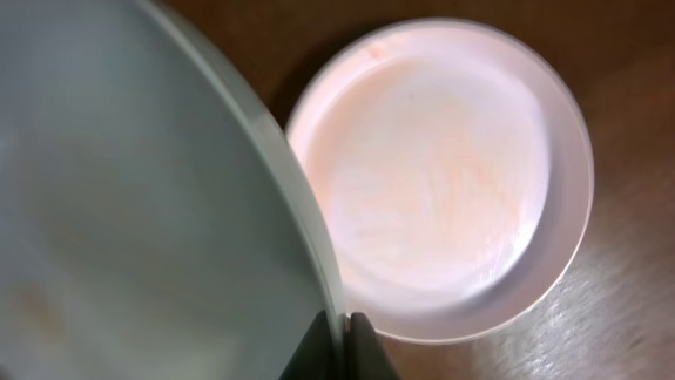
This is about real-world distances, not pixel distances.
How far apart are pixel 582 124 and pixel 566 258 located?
3.37 inches

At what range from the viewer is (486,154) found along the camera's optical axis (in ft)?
0.785

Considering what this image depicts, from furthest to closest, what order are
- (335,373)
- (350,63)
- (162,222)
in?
(350,63), (162,222), (335,373)

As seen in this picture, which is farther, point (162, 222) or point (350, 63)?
point (350, 63)

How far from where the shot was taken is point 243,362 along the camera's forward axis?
12.2 cm

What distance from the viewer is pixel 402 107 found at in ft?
0.773

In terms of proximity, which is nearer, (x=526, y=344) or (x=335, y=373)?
(x=335, y=373)

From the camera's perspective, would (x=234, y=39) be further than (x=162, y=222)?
Yes

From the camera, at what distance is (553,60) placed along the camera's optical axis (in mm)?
243

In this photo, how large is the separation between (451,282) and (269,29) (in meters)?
0.193

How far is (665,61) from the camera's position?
24.8 centimetres

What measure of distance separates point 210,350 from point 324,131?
0.140 metres

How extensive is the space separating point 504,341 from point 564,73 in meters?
0.179

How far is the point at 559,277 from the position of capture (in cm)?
24.1

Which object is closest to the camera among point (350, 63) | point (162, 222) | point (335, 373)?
point (335, 373)

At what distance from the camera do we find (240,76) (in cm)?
22.7

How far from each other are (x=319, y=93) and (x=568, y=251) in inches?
7.39

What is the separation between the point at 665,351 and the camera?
254 mm

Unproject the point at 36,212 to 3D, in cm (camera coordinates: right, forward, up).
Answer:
(-10.4, 13.1, -0.8)

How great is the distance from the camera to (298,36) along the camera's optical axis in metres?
0.232

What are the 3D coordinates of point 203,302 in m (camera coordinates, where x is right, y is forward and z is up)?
(-0.041, 0.118, -0.035)

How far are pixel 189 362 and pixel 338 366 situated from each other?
0.082m

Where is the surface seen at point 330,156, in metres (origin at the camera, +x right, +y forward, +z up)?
(-0.004, 0.230, 0.020)
